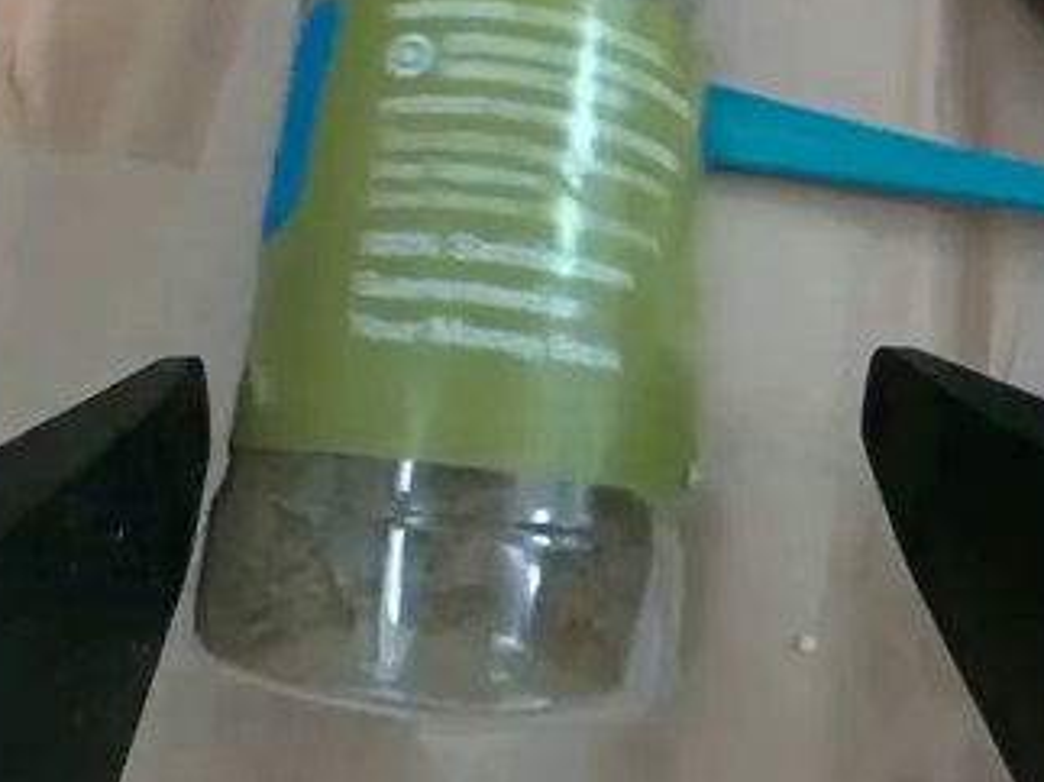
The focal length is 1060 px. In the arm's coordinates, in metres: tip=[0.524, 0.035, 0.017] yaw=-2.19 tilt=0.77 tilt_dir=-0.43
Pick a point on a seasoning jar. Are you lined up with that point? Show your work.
Seasoning jar: pixel (463, 428)
Going straight down, the gripper lands at: (560, 420)
Gap right in the image ≈ -0.007 m
Gap up in the image ≈ -0.005 m
Image right, in the arm's axes = (cos(yaw), sin(yaw)) = (cos(-2.19), sin(-2.19)) = (-0.580, -0.814)
Image up, in the arm's axes = (-sin(yaw), cos(yaw)) = (0.814, -0.580)
Move = gap right * image right + gap up * image up = -0.007 * (-0.580, -0.814) + (-0.005) * (0.814, -0.580) = (0.000, 0.009) m
Goal = tip + move = (0.524, 0.035) + (0.000, 0.009) = (0.524, 0.044) m
Length of the move = sqrt(0.000^2 + 0.009^2) = 0.009 m
Lined up (within 0.02 m)? 0.009 < 0.02, so yes
